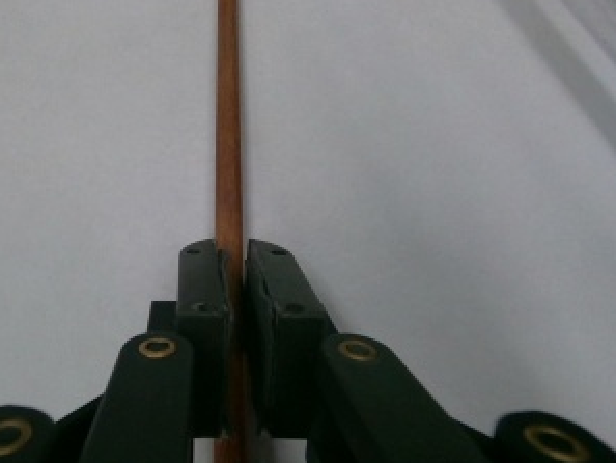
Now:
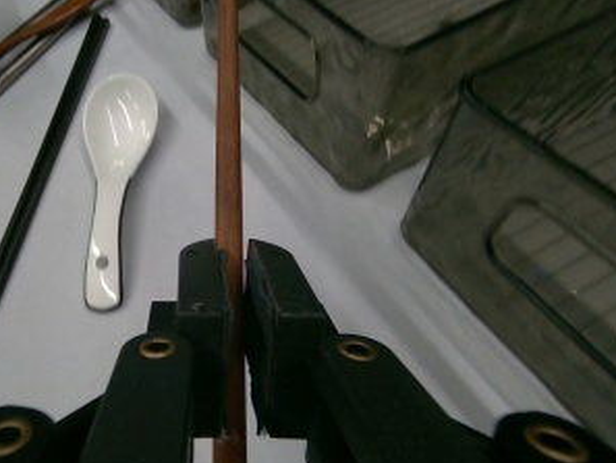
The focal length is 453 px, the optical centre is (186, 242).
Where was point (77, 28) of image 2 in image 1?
out of view
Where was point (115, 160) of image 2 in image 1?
out of view
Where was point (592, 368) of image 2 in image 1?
out of view
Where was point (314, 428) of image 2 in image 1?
on the gripper
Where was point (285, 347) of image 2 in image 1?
on the gripper
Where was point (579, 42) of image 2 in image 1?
out of view
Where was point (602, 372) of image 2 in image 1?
out of view
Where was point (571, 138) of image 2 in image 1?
out of view
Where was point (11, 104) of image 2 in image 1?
out of view
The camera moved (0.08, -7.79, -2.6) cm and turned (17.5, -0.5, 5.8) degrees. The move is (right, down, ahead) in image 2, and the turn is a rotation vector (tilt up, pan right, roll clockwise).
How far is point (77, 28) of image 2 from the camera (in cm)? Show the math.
Same point in image 1: out of view, so can't triangulate
Estimated depth: about 33.1 cm
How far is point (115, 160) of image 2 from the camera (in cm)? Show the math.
Same point in image 1: out of view, so can't triangulate
Estimated depth: about 23.2 cm
